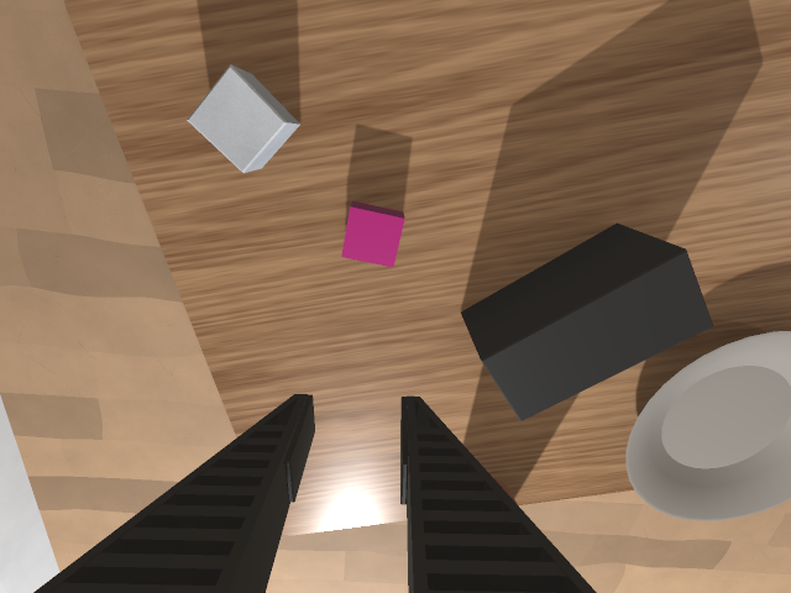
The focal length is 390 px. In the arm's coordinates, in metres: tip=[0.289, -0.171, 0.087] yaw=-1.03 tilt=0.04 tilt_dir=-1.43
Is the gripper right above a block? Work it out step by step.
Block: pixel (372, 234)
Where the gripper would land: (373, 254)
Offset right in the picture ~ 0.000 m
Offset up in the picture ~ 0.019 m
Picture right, in the arm's axes = (cos(yaw), sin(yaw)) = (cos(-1.03), sin(-1.03)) = (0.515, -0.857)
Picture up, in the arm's axes = (-sin(yaw), cos(yaw)) = (0.857, 0.515)
Move = offset right * picture right + offset up * picture up = 0.000 * (0.515, -0.857) + 0.019 * (0.857, 0.515) = (0.016, 0.010) m
New position = tip + move = (0.289, -0.171) + (0.016, 0.010) = (0.305, -0.161) m
Length of the move = sqrt(0.016**2 + 0.010**2) = 0.019 m
Lined up (within 0.02 m)? 0.019 < 0.02, so yes
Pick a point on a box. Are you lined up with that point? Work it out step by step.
Box: pixel (586, 318)
Where the gripper would land: (373, 254)
Offset right in the picture ~ 0.112 m
Offset up in the picture ~ -0.015 m
Picture right, in the arm's axes = (cos(yaw), sin(yaw)) = (cos(-1.03), sin(-1.03)) = (0.515, -0.857)
Picture up, in the arm's axes = (-sin(yaw), cos(yaw)) = (0.857, 0.515)
Move = offset right * picture right + offset up * picture up = 0.112 * (0.515, -0.857) + (-0.015) * (0.857, 0.515) = (0.045, -0.104) m
New position = tip + move = (0.289, -0.171) + (0.045, -0.104) = (0.334, -0.275) m
Length of the move = sqrt(0.045**2 + (-0.104)**2) = 0.113 m
Lined up (within 0.02 m)? 0.113 >= 0.02, so no
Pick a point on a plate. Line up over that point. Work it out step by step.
Plate: pixel (718, 434)
Where the gripper would land: (373, 254)
Offset right in the picture ~ 0.276 m
Offset up in the picture ~ -0.147 m
Picture right, in the arm's axes = (cos(yaw), sin(yaw)) = (cos(-1.03), sin(-1.03)) = (0.515, -0.857)
Picture up, in the arm's axes = (-sin(yaw), cos(yaw)) = (0.857, 0.515)
Move = offset right * picture right + offset up * picture up = 0.276 * (0.515, -0.857) + (-0.147) * (0.857, 0.515) = (0.016, -0.312) m
New position = tip + move = (0.289, -0.171) + (0.016, -0.312) = (0.305, -0.483) m
Length of the move = sqrt(0.016**2 + (-0.312)**2) = 0.312 m
Already lined up (within 0.02 m)? 0.312 >= 0.02, so no
